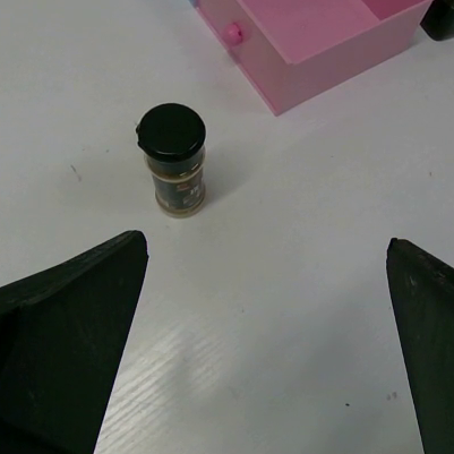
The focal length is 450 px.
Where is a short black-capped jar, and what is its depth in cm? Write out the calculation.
Location: (172, 133)
Endpoints: (146, 160), (203, 160)
Span in the image = 203 − 146 = 57 px
True span ≈ 3.5 cm
Distance from the camera = focal length × true span / span in the image = 450 × 3.5 / 57 = 27.6 cm
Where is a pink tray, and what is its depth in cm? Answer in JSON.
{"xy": [308, 0], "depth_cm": 46.5}
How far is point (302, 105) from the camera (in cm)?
41.4
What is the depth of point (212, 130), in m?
0.390
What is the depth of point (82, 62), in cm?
39.8
